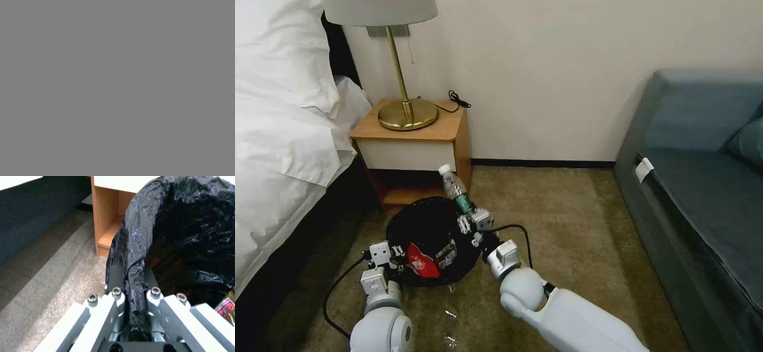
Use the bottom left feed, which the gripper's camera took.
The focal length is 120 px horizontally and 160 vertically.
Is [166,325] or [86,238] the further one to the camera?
[86,238]

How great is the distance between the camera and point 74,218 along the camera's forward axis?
90.4cm

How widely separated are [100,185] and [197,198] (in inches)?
15.71

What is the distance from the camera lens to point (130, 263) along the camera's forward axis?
0.321 feet

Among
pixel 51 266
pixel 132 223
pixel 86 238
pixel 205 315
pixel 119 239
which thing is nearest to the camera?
pixel 205 315

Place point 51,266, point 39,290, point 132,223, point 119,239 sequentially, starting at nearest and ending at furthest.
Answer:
point 132,223 < point 119,239 < point 39,290 < point 51,266

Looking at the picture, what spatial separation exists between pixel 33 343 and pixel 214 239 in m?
0.520

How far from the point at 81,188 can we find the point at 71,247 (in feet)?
0.820

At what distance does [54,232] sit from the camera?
2.558 ft

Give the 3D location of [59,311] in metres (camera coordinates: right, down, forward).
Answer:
(-0.223, 0.139, 0.459)

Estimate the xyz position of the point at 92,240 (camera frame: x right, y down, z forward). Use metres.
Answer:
(-0.152, -0.109, 0.742)

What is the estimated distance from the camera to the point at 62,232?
2.579 feet

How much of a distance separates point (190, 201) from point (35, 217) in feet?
1.411

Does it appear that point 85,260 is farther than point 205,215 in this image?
Yes

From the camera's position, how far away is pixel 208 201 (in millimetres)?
145

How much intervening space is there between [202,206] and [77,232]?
0.749 meters

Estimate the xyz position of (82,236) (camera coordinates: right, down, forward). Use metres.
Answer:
(-0.221, -0.127, 0.760)

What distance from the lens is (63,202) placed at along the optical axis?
0.491 meters

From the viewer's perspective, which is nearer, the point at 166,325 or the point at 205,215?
the point at 166,325

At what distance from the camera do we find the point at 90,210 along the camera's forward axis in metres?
0.970

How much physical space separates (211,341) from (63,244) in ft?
2.489

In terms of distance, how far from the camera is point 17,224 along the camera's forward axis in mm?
333

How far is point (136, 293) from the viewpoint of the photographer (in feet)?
0.289
